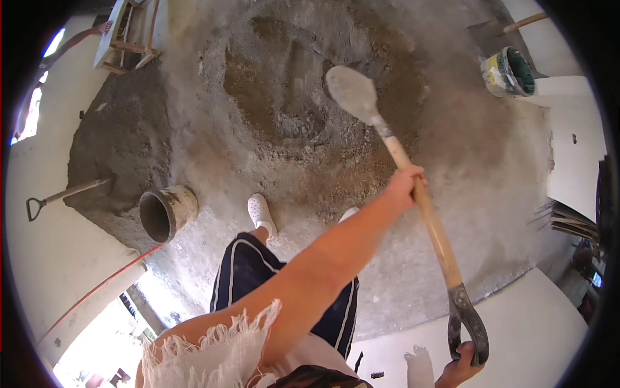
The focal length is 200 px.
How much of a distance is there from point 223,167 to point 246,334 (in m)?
1.081

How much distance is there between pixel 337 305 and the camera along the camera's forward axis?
0.529 metres

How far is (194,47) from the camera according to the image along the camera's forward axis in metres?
0.821

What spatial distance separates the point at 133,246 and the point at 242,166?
1.514 metres

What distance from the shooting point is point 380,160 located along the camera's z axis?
2.915ft

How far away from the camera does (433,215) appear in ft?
1.189

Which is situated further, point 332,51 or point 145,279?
point 145,279

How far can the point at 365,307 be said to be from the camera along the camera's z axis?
1241mm

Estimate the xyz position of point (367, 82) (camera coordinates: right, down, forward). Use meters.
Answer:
(0.192, -0.416, 0.554)

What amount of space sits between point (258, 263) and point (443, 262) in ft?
1.762

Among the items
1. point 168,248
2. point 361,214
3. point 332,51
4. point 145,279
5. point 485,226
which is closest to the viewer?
point 361,214

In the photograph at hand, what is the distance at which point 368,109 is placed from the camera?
589 mm

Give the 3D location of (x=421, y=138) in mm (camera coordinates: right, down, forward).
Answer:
(599, -367, 907)

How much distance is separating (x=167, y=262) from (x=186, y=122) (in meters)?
1.197

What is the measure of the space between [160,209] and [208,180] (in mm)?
363

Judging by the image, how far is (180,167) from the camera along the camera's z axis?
1077 mm

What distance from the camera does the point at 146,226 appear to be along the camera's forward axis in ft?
2.881

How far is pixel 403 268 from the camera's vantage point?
3.741 feet

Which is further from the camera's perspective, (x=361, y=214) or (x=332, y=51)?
(x=332, y=51)

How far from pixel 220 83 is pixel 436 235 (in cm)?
105.6

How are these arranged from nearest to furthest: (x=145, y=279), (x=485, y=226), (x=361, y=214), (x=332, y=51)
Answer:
(x=361, y=214) < (x=332, y=51) < (x=485, y=226) < (x=145, y=279)

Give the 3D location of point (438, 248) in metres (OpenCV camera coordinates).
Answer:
(0.257, 0.084, 0.333)

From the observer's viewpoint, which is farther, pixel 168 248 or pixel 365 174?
pixel 168 248
